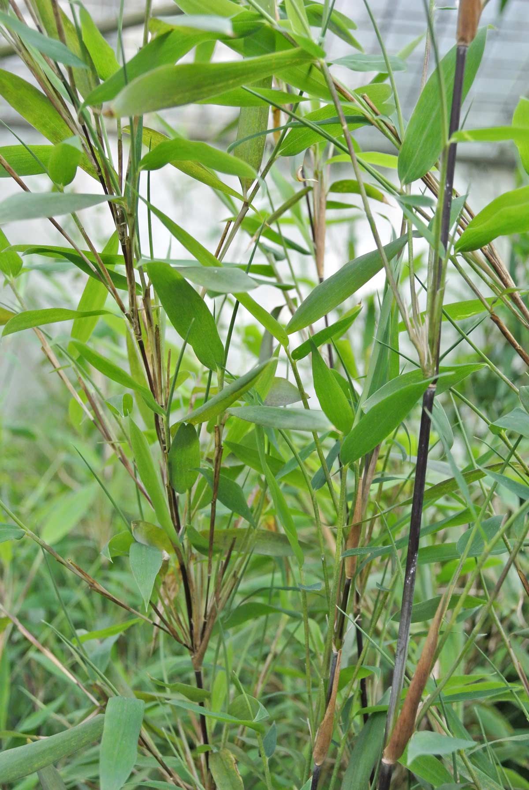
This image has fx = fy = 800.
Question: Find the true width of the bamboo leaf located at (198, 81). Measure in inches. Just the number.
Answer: 0.7

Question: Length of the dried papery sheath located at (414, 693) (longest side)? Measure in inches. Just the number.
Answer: 3.8

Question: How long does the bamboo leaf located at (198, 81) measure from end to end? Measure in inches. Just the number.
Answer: 3.9

